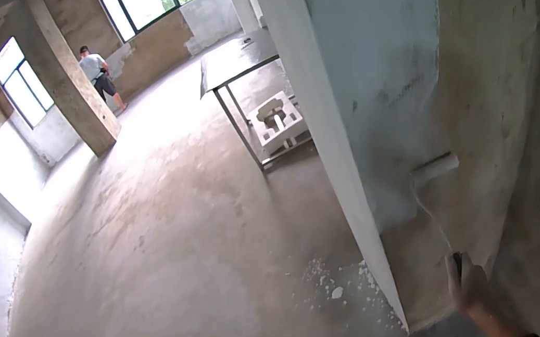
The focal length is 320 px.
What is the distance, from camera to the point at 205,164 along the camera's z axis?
3073mm

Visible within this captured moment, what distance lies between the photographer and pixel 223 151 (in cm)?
317.1

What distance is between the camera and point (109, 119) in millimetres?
4883

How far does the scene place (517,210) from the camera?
0.75 meters

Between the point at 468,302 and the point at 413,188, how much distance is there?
248mm

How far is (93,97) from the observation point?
4680 mm

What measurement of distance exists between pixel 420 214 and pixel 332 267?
1177 mm

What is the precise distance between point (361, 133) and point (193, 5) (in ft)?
22.05

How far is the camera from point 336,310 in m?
1.59

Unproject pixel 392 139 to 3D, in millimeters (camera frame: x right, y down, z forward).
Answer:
(202, -52, 506)

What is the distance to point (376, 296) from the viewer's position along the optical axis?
151.6 centimetres

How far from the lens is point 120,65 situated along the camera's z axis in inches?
238.91

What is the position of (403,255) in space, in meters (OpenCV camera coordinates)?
(0.342, 0.225, 0.755)

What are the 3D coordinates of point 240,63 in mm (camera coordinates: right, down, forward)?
(-257, -766, 2279)

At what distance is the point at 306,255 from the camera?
76.86 inches
